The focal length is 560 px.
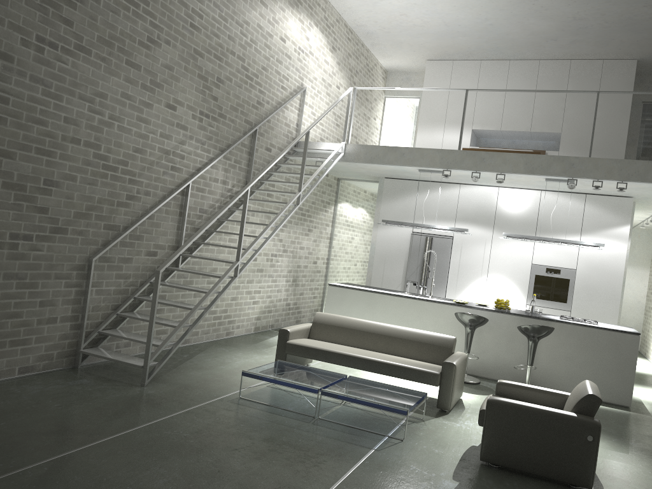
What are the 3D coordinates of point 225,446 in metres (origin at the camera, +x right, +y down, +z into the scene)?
(-0.74, 1.50, 4.18)

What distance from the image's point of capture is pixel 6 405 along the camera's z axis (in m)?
4.42

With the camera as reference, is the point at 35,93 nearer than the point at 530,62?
Yes

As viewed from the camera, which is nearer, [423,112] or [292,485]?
[292,485]

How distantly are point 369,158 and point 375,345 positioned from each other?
11.7 feet

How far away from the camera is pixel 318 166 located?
28.8ft

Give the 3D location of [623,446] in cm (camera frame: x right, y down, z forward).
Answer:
(292, 198, 554)

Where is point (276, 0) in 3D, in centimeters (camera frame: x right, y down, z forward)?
(-76, -370, 858)

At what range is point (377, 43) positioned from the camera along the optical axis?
1209cm

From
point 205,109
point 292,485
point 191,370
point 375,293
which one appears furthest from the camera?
point 375,293

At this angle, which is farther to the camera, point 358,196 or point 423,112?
point 423,112

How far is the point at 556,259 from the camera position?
948cm

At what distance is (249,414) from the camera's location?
4.99m

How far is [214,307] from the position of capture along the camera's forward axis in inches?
317

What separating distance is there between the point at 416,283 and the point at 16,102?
23.7 ft

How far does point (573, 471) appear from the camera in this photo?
424cm

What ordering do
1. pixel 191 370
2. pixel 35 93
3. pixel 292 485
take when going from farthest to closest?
pixel 191 370 → pixel 35 93 → pixel 292 485

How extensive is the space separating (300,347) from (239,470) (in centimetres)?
274

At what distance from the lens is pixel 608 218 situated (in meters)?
9.22

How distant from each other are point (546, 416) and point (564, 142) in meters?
8.54

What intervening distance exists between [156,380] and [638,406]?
6.16 metres

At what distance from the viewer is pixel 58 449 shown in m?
3.75

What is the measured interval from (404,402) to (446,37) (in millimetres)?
8452
